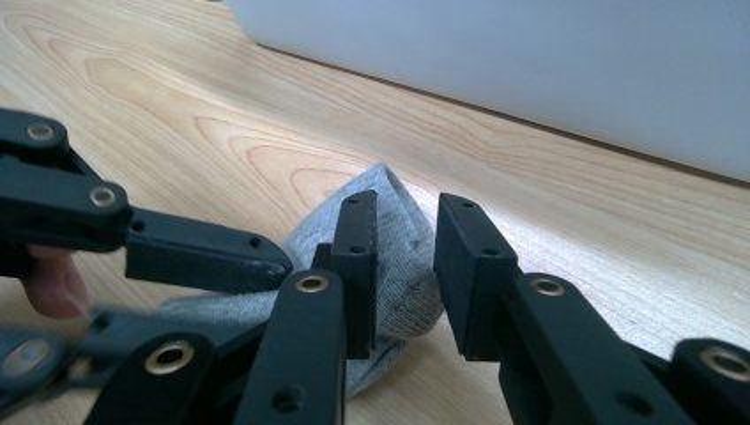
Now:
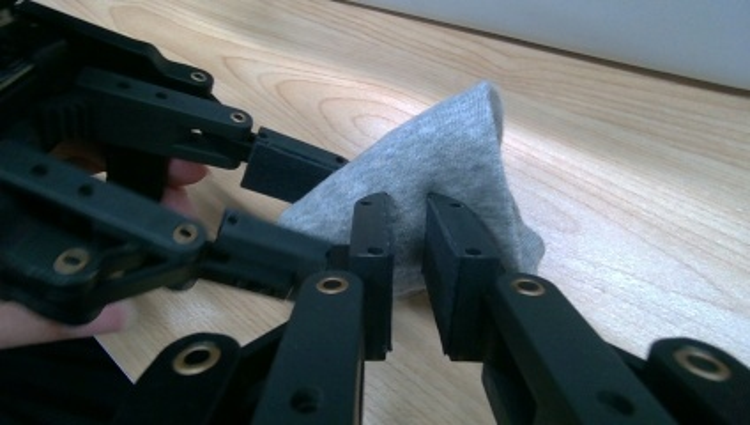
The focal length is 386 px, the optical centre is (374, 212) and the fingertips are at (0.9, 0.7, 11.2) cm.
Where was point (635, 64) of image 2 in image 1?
[629, 148]
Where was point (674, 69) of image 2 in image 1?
[671, 156]
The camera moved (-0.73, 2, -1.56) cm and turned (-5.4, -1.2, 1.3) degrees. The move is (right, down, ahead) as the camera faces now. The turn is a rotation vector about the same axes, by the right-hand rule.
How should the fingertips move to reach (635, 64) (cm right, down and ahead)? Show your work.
Match in image 1: (629, 148)
Lens distortion: small
Corrected for the turn = (629, 148) rotated by (5.4, 1.2, -1.3) degrees = (644, 103)
Disparity in y = 103 - 64 = 39 px
Pixels from centre = 103 - 212 = -109 px
Depth = (focal length * move down - pixels from centre * move ahead) / disparity = (386 * 2 - (-109) * (-1.56)) / 39 = (772 - 170.04) / 39 = 601.96 / 39 = 15.4 cm
Right of the camera ~ 10.6 cm
Down from the camera ~ -6.0 cm
Offset = (right, down, depth) - fingertips = (10.6, -6.0, 15.4) - (0.9, 0.7, 11.2) = (9.7, -6.7, 4.2) cm
Between the fingers? no
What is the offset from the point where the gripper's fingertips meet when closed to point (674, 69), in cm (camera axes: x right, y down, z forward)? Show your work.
Match in image 1: (671, 156)
Lens distortion: small
Corrected for the turn = (671, 156) rotated by (5.4, 1.2, -1.3) degrees = (688, 110)
Disparity in y = 110 - 69 = 41 px
Pixels from centre = 110 - 212 = -102 px
Depth = (focal length * move down - pixels from centre * move ahead) / disparity = (386 * 2 - (-102) * (-1.56)) / 41 = (772 - 159.12) / 41 = 612.88 / 41 = 14.9 cm
Right of the camera = (x - centre x) * depth / focal length = (674 - 374) * 14.9 / 386 = 11.6 cm
Down from the camera = (y - centre y) * depth / focal length = (69 - 212) * 14.9 / 386 = -5.5 cm
Offset = (right, down, depth) - fingertips = (11.6, -5.5, 14.9) - (0.9, 0.7, 11.2) = (10.7, -6.2, 3.7) cm
Between the fingers? no
